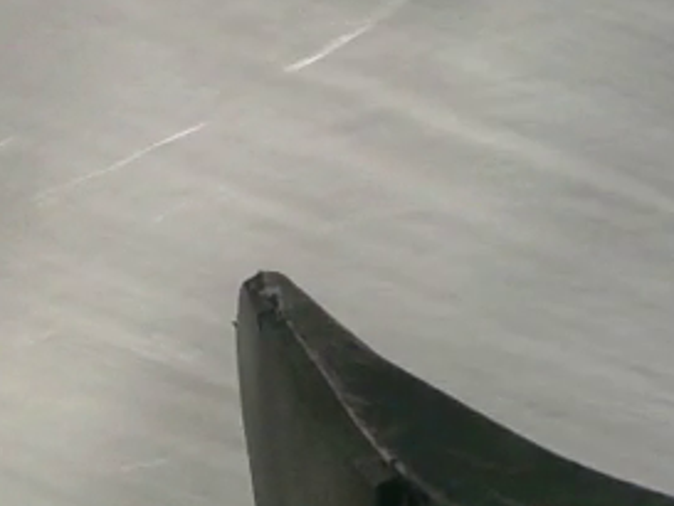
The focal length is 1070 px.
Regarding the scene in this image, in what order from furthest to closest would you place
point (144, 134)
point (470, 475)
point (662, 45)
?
point (144, 134) > point (662, 45) > point (470, 475)

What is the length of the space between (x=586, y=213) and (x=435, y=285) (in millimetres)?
35

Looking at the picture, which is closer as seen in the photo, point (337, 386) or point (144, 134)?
point (337, 386)

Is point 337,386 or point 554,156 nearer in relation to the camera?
point 337,386

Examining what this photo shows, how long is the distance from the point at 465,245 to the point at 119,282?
78 mm

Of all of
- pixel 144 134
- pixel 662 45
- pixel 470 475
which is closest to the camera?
pixel 470 475

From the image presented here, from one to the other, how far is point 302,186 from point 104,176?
0.043 meters

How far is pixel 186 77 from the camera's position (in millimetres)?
208

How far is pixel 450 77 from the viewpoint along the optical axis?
203mm

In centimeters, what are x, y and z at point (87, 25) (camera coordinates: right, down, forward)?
(-4.9, -4.4, 20.3)

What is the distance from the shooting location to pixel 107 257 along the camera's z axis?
0.242 meters

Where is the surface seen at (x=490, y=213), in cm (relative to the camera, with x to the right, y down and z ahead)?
(2.9, -0.8, 22.1)

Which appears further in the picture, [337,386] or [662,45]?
[662,45]

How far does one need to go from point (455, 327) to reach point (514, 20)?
0.244 ft

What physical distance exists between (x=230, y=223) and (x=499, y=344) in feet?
0.208

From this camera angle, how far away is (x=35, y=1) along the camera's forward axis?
200 millimetres

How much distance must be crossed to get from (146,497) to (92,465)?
18 millimetres

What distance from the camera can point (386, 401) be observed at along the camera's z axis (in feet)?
0.318

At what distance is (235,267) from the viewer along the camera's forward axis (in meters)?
0.240

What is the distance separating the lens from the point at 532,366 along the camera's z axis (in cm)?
24.8

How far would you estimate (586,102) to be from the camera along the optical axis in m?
0.203

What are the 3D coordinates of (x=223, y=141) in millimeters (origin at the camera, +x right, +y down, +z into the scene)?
(-23, -23, 218)

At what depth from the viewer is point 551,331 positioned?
0.240 m
